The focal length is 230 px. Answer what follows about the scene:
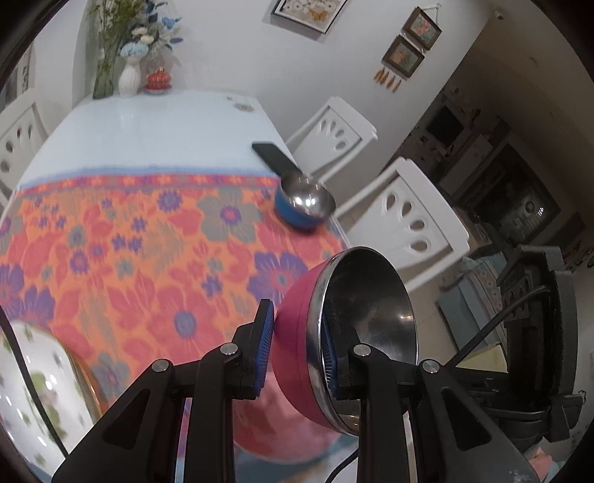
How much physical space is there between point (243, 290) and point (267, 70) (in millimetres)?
959

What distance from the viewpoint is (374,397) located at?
52 millimetres

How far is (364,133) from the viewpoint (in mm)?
702

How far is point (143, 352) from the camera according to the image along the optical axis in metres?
0.210

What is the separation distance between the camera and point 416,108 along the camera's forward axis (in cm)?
116.3

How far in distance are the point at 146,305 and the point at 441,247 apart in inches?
26.34

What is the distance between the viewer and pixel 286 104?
3.143ft

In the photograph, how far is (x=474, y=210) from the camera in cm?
410.7

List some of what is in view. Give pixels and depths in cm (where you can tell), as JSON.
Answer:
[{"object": "black phone", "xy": [274, 157], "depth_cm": 56.7}, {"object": "white floral plate", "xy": [65, 396]}, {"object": "white table", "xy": [148, 134], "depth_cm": 44.9}]

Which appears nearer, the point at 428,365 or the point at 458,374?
the point at 428,365

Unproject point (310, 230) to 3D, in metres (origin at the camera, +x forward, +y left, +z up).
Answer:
(0.450, -0.032, 0.034)

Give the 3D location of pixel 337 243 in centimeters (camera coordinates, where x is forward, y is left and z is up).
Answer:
(45.8, -8.7, 0.9)

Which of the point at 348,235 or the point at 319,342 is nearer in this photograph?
the point at 319,342

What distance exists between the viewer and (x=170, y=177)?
391 mm

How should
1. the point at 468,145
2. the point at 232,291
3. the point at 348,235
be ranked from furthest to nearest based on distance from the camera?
the point at 468,145
the point at 348,235
the point at 232,291

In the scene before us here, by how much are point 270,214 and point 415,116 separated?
145.6cm

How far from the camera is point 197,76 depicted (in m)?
0.687

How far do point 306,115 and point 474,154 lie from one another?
4772 millimetres
